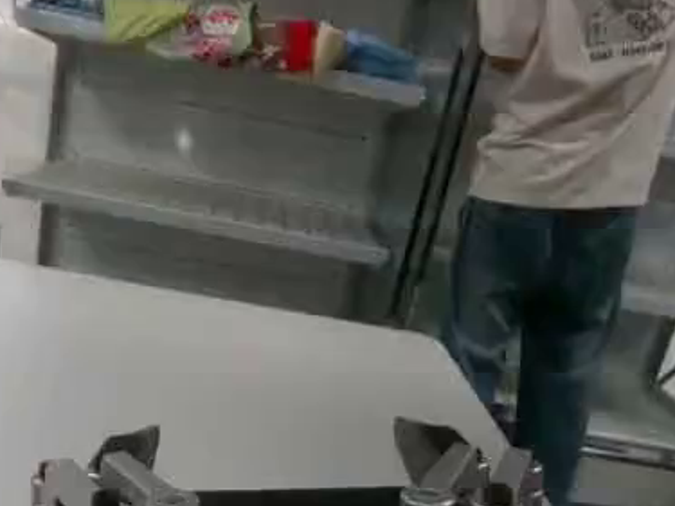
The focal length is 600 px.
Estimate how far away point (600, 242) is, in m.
1.15
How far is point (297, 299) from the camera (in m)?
1.78
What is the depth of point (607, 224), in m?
1.15
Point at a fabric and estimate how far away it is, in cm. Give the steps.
Pixel: (542, 258)
Endpoints: (446, 328), (600, 357)
Size in pixels = √((600 - 446)² + (357 - 328)²) = 157 px
Physical size ≈ 32.5 cm
Depth = focal length · physical size / size in pixels = 600 · 32.5 / 157 = 124.2 cm
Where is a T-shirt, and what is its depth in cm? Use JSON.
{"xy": [598, 27], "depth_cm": 102.7}
